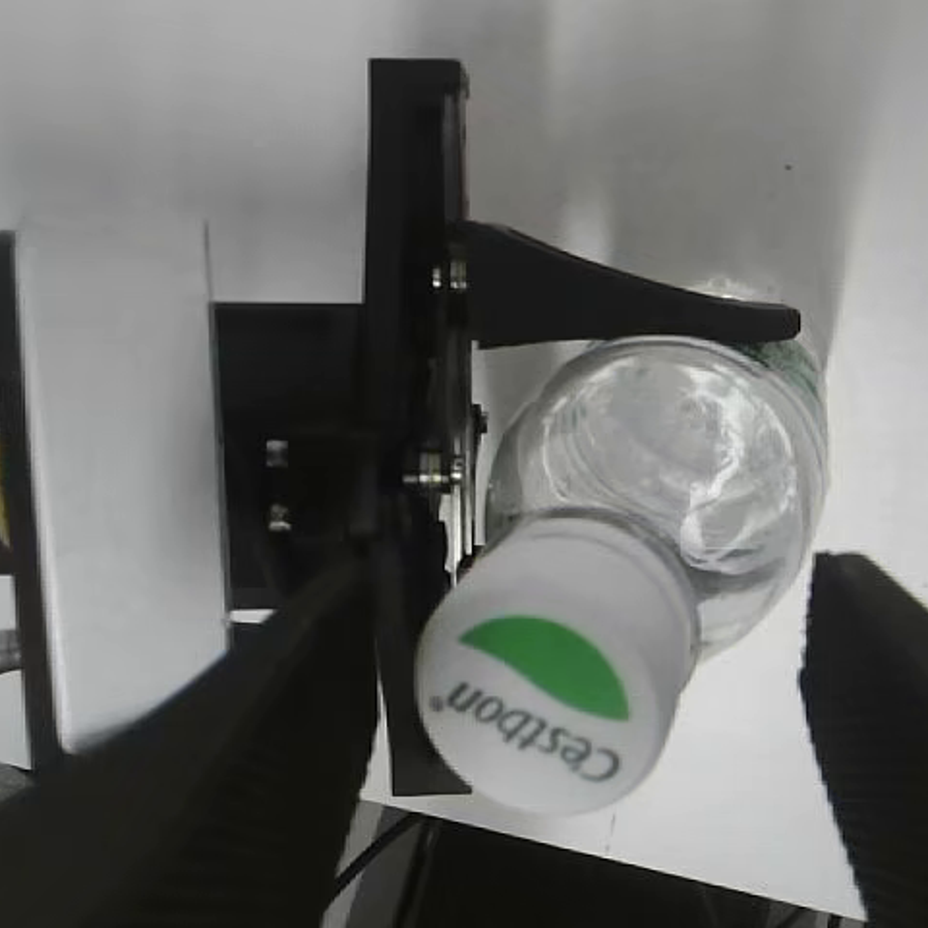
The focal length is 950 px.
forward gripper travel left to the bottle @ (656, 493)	5.3 cm
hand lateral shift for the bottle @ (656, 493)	1.3 cm right
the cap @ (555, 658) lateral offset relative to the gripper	0.4 cm left
